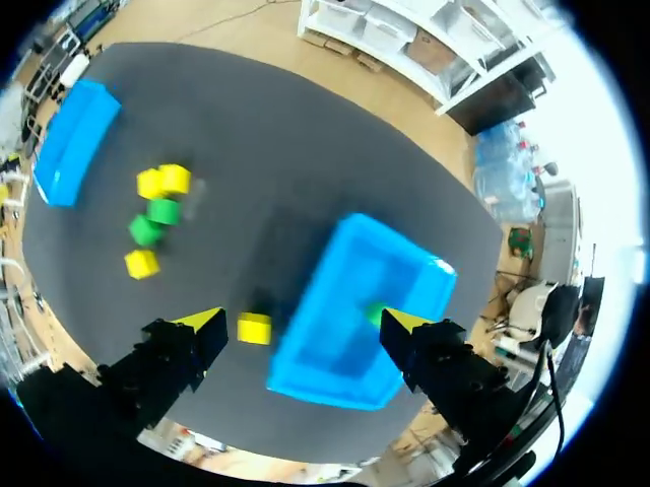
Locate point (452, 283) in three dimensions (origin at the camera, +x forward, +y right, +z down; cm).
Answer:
(23.8, 18.6, 6.2)

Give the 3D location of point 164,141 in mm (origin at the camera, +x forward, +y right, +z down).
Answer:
(243, -224, -145)

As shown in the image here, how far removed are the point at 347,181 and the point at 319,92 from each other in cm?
15.0

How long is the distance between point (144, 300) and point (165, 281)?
0.058 meters

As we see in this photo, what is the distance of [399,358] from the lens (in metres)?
0.081

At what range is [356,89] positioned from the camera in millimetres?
1042

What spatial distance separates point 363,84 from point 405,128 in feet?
1.238

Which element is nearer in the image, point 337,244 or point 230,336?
point 337,244

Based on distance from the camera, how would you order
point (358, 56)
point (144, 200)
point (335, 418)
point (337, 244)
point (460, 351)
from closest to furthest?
point (460, 351)
point (337, 244)
point (144, 200)
point (335, 418)
point (358, 56)

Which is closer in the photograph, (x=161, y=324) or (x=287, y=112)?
(x=161, y=324)

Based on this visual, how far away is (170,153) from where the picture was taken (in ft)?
0.807

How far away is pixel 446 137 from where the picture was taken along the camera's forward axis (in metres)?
1.129

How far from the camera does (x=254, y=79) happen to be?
26.0cm

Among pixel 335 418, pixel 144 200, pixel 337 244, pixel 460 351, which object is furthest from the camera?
pixel 335 418

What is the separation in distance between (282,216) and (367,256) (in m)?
0.122

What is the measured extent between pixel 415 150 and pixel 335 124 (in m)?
0.136

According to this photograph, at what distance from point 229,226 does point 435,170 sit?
328 mm

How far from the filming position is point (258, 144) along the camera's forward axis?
10.42 inches

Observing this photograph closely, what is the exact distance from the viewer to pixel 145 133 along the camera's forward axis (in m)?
0.236

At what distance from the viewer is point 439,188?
305 millimetres

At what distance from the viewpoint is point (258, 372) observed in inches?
10.50

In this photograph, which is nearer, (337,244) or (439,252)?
(337,244)

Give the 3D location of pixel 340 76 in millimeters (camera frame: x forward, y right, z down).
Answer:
(1026, 169, -976)
